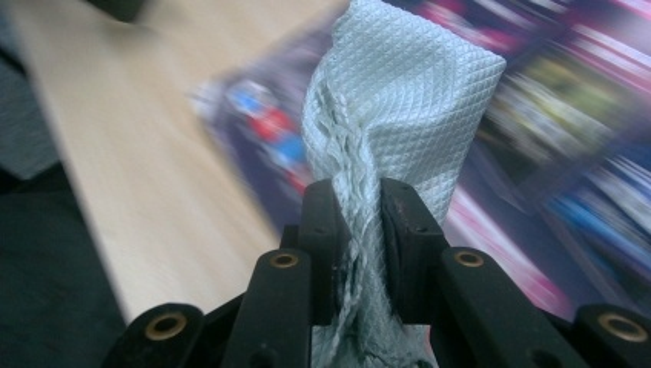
From the camera, how far is point (507, 46)? Give it in mm. about 135 mm
What's the camera's distance to point (587, 155)? Give it in mm. about 115 mm
Which is the more faraway one, point (178, 183) or point (346, 163)? point (178, 183)
What is the depth value of point (605, 177)? Give it in mm. about 112 mm
I want to know how far point (275, 141) is from the camera. Give it in mm. about 129 mm
Camera-to-point (48, 143) range? Give it in mm. about 909 mm
